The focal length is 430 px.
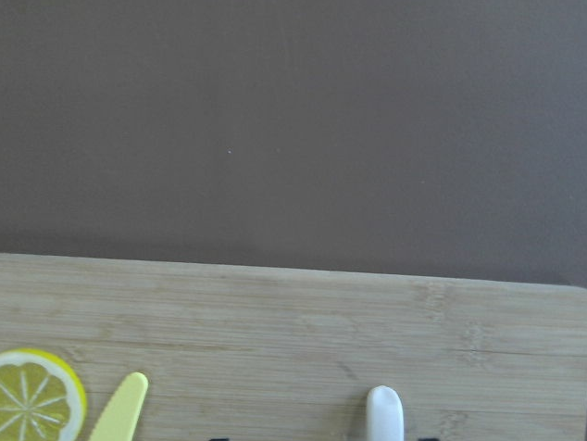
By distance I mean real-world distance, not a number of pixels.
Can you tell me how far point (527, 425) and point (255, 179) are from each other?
18.4 centimetres

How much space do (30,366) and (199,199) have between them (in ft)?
0.36

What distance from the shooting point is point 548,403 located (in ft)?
0.70

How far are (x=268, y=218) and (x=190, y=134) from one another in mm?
59

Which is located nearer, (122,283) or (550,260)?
(122,283)

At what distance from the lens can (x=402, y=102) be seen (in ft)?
0.74

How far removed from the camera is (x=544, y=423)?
8.39 inches

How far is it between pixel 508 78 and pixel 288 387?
196 millimetres

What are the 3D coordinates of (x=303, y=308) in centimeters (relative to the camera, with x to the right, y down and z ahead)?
(0.5, 4.2, 20.8)

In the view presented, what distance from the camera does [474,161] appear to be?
8.98 inches

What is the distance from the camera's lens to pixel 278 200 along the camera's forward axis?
0.22 meters

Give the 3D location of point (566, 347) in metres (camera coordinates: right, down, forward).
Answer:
(0.137, 0.064, 0.215)

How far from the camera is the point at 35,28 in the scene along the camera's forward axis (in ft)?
0.71

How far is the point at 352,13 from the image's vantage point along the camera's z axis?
22.4cm

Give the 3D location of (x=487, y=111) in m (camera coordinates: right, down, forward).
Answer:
(0.103, -0.058, 0.228)

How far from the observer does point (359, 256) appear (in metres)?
0.23

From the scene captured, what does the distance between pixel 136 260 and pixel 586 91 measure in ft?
0.83

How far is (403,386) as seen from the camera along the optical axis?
0.689ft

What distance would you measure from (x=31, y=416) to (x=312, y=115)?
0.20 meters
